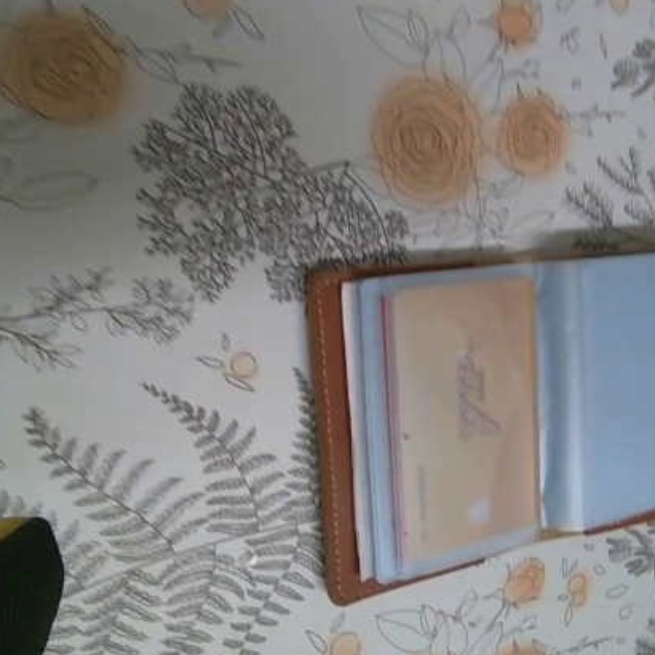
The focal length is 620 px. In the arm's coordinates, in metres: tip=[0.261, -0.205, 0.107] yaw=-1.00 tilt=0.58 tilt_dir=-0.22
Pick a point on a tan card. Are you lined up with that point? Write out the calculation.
Tan card: pixel (459, 339)
Going straight down, the gripper lands at: (217, 421)
Offset right in the picture ≈ 0.074 m
Offset up in the picture ≈ 0.020 m
Picture right, in the arm's axes = (cos(yaw), sin(yaw)) = (cos(-1.00), sin(-1.00)) = (0.540, -0.841)
Picture up, in the arm's axes = (-sin(yaw), cos(yaw)) = (0.841, 0.540)
Move = offset right × picture right + offset up × picture up = 0.074 × (0.540, -0.841) + 0.020 × (0.841, 0.540) = (0.057, -0.051) m
Goal = tip + move = (0.261, -0.205) + (0.057, -0.051) = (0.318, -0.256) m
Length of the move = √(0.057² + (-0.051)²) = 0.076 m
Lined up (within 0.02 m)? 0.076 ≥ 0.02, so no
